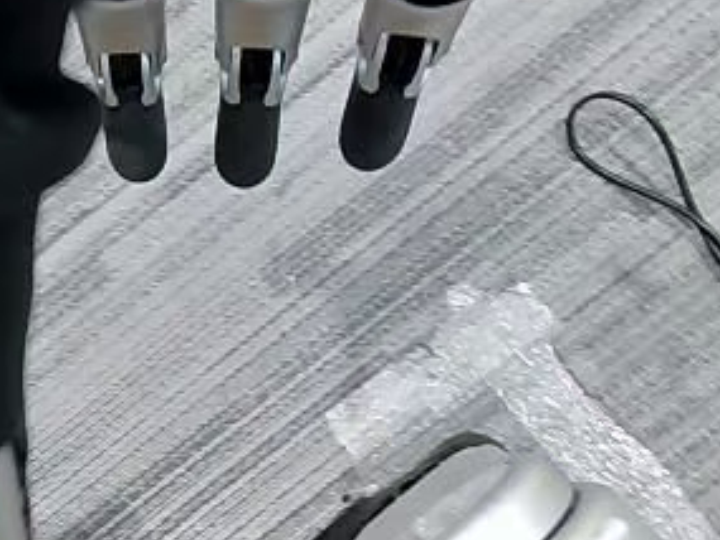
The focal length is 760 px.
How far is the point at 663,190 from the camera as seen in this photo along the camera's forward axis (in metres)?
0.69

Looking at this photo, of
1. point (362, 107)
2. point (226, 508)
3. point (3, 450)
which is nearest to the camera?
point (3, 450)

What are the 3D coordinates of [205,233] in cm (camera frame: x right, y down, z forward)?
(-13.8, -3.4, 68.4)

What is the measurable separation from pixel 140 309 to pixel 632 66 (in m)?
0.46

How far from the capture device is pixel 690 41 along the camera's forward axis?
72.4 centimetres

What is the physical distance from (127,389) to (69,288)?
11.4cm

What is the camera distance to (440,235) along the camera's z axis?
0.68m

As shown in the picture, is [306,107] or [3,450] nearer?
[3,450]

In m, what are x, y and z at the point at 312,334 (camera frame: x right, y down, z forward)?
(-0.041, 0.055, 0.659)

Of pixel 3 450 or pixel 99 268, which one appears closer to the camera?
pixel 3 450

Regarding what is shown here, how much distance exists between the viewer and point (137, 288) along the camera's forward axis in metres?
0.67

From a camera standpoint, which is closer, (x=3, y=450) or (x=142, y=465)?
(x=3, y=450)

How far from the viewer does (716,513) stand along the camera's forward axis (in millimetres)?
628

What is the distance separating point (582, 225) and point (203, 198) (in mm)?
316

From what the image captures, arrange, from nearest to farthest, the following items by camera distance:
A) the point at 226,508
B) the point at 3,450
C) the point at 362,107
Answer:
the point at 3,450 < the point at 362,107 < the point at 226,508

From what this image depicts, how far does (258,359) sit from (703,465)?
1.111 feet

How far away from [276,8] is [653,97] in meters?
0.62

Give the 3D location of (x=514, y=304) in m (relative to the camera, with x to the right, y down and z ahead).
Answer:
(0.119, 0.029, 0.667)

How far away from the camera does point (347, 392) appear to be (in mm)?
646

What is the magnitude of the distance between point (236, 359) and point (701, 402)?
353 millimetres

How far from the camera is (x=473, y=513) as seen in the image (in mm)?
276

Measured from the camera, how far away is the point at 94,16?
14.4cm

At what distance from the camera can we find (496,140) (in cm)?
70.5
